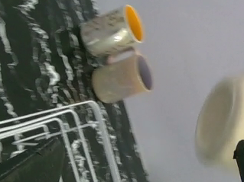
Please tell me whether the spot at pixel column 174, row 48 or the yellow-inside mug @ column 112, row 30 is farther from the camera. Answer in a sentence.
I think the spot at pixel column 174, row 48.
From the camera, how far is the lavender mug @ column 123, row 76? Answer in a sentence.
The lavender mug @ column 123, row 76 sits about 64.0 centimeters away.
For the log: distance between the spot at pixel column 190, row 1 and the yellow-inside mug @ column 112, row 30? Answer in a sentence.
The distance is about 26.1 centimeters.
At what distance from the camera does the spot at pixel column 146, row 37 appear? Tell me briefly.
About 83.9 centimeters from the camera.
Given the spot at pixel column 134, row 119 and the spot at pixel column 109, row 100, return the one farther from the camera. Answer in a sentence.
My answer is the spot at pixel column 134, row 119.
